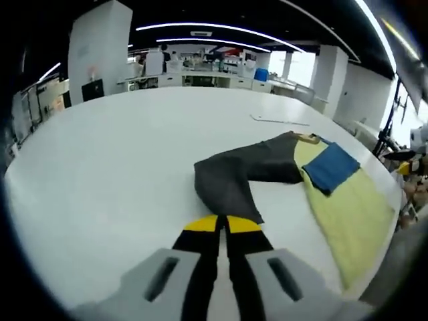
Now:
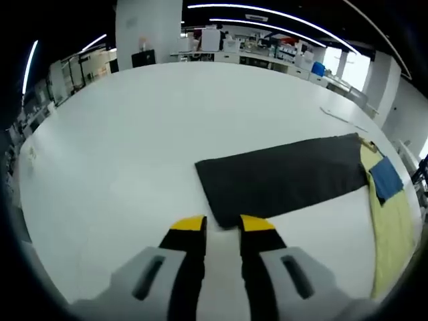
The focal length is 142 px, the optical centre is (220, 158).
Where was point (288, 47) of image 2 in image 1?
[233, 58]
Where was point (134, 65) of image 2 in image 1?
[84, 99]
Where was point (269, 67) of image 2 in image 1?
[212, 83]
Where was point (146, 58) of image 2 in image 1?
[95, 89]
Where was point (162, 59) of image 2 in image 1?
[110, 89]
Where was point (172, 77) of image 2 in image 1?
[111, 112]
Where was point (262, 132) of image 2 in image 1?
[178, 158]
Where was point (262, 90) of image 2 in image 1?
[190, 113]
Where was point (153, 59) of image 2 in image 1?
[101, 89]
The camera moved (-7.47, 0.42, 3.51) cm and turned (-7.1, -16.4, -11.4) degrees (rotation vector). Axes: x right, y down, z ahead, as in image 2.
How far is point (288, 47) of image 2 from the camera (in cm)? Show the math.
Same point in image 1: (233, 58)
Lens distortion: too large to triangulate
Depth by eye ~ 397.7 cm
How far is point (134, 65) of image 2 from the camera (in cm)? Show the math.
Same point in image 1: (84, 99)
Lens distortion: too large to triangulate
Depth by eye ~ 160.9 cm
